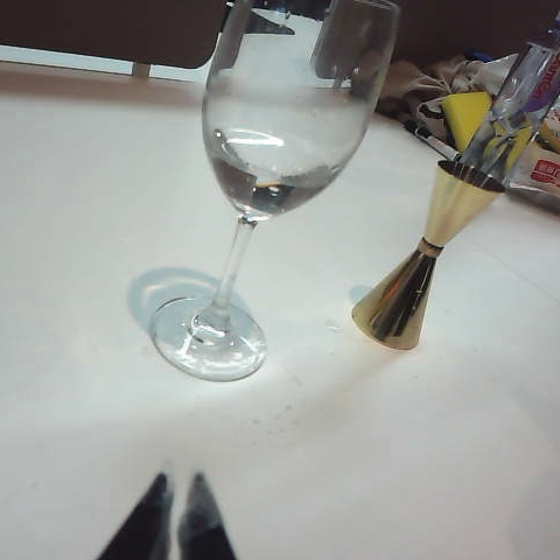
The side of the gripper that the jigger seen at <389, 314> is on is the right.
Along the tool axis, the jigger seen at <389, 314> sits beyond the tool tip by 24.9 centimeters.
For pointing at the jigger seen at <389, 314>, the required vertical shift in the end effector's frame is down.
